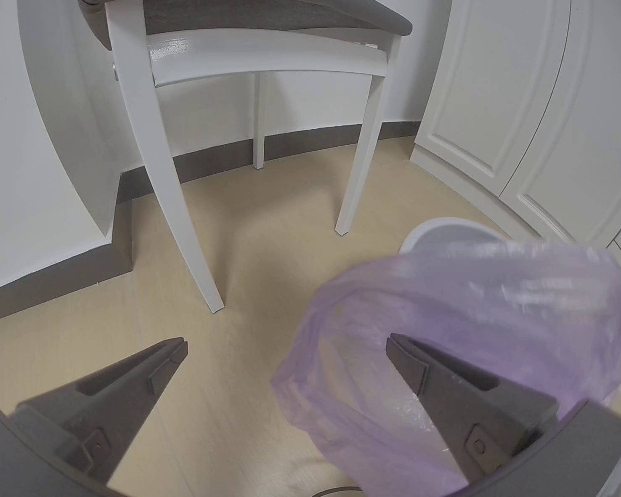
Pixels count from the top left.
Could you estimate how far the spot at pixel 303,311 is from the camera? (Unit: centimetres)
39.2 cm
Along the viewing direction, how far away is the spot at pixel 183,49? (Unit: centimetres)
10.2 cm
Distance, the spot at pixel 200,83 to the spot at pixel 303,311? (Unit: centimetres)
60.4 cm
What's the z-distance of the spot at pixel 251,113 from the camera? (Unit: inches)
22.4 in
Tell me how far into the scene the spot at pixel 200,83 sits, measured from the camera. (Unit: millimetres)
425 mm
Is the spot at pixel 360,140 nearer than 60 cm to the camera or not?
yep
